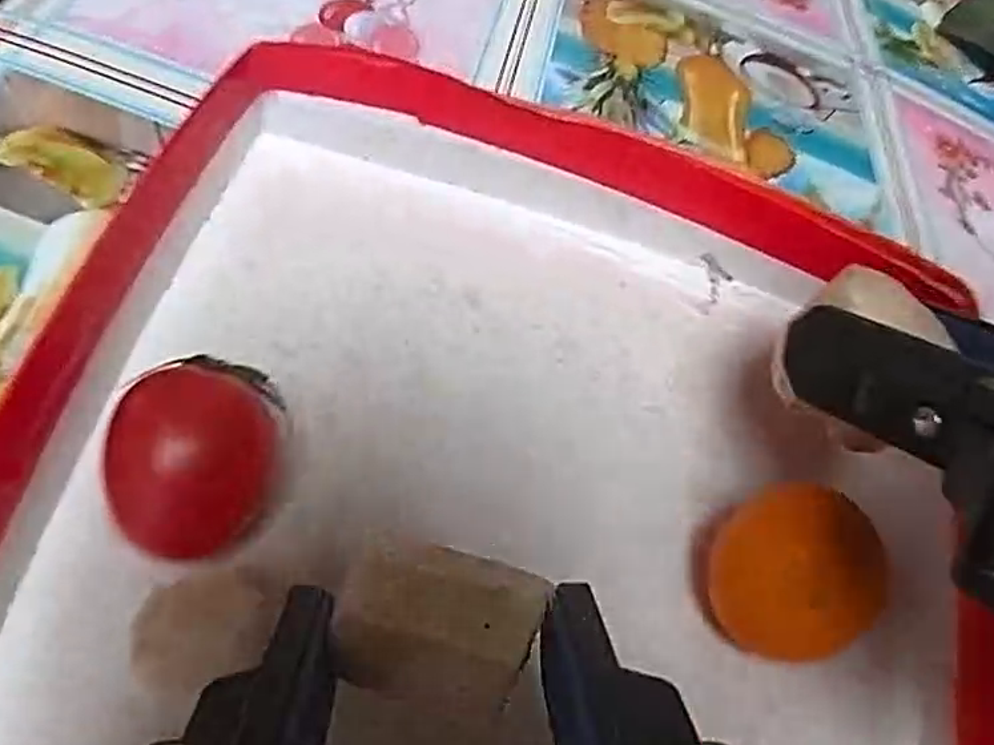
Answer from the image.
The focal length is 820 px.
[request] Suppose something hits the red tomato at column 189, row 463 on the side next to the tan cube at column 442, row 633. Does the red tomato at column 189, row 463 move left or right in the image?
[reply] Left.
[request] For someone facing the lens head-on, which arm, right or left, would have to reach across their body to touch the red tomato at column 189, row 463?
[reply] Left.
